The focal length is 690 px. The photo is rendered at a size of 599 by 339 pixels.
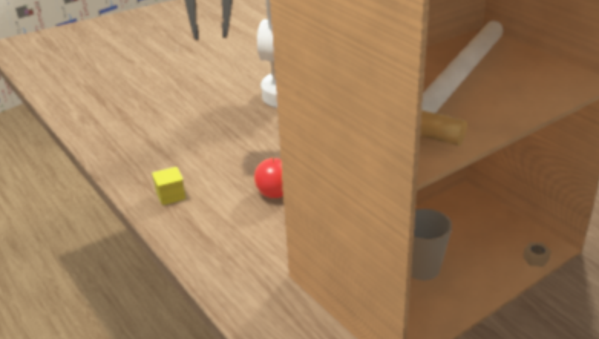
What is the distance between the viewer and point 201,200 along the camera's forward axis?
110.6 centimetres

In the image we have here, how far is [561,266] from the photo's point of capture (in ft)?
3.065

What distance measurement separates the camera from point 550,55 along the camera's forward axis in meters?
0.876

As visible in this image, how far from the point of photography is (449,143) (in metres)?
0.702

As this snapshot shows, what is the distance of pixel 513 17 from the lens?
0.908 metres

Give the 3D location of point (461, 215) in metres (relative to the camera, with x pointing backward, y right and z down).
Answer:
(-1.032, 0.246, 0.070)

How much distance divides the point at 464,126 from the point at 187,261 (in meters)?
0.465

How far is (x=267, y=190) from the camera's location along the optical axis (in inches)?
42.28

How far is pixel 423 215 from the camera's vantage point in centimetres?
92.5

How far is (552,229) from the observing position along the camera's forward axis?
981 mm

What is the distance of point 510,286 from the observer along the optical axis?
0.900 m

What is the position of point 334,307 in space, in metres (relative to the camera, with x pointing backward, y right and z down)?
(-0.868, 0.045, 0.173)

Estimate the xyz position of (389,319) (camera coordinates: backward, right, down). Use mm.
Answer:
(-765, 101, 168)

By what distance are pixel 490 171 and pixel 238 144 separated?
447 millimetres
